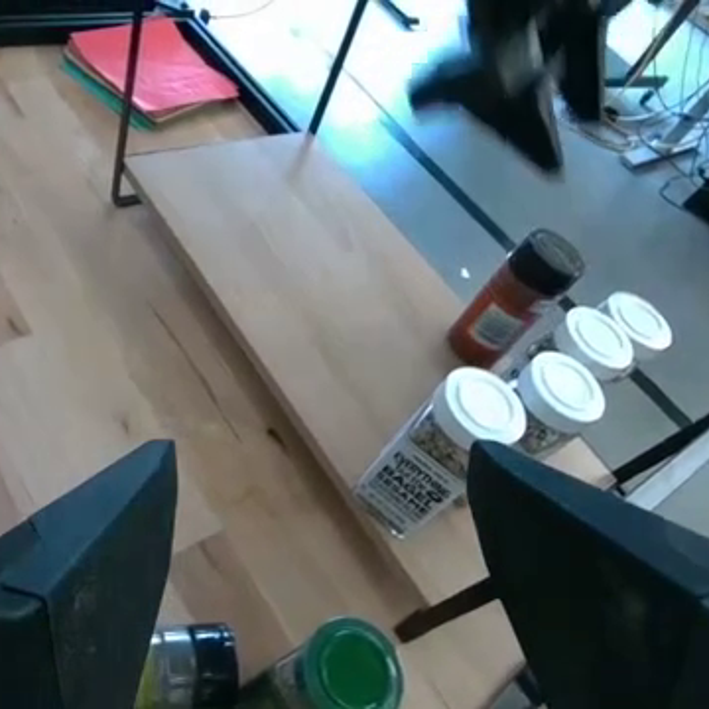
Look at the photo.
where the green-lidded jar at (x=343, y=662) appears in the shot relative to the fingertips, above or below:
below
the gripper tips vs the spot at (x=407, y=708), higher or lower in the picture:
higher
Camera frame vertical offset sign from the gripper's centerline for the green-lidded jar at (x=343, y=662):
down
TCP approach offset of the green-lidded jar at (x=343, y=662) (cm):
10.6
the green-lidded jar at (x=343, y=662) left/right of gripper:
right
